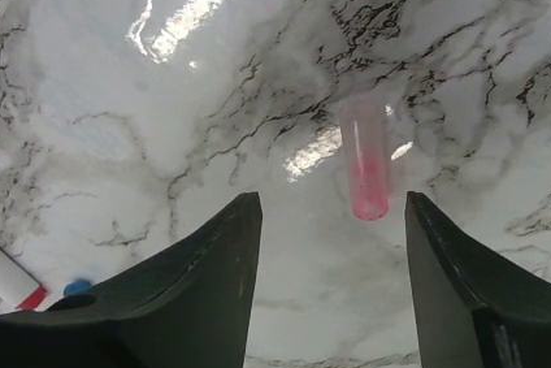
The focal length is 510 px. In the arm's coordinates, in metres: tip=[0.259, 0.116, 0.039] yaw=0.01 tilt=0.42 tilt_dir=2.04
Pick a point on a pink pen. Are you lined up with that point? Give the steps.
Pink pen: pixel (363, 117)
Going straight down, the gripper lands at: (349, 160)
Error right in the picture ≈ 0.005 m
Error up in the picture ≈ 0.017 m
Picture right, in the arm's axes = (cos(yaw), sin(yaw)) = (cos(0.01), sin(0.01)) = (1.000, 0.010)
Picture up, in the arm's axes = (-sin(yaw), cos(yaw)) = (-0.010, 1.000)
Move = error right × picture right + error up × picture up = 0.005 × (1.000, 0.010) + 0.017 × (-0.010, 1.000) = (0.005, 0.017) m
Target = tip + move = (0.259, 0.116) + (0.005, 0.017) = (0.264, 0.133) m
Length of the move = √(0.005² + 0.017²) = 0.018 m
Lined up (within 0.02 m)? 0.018 < 0.02, so yes
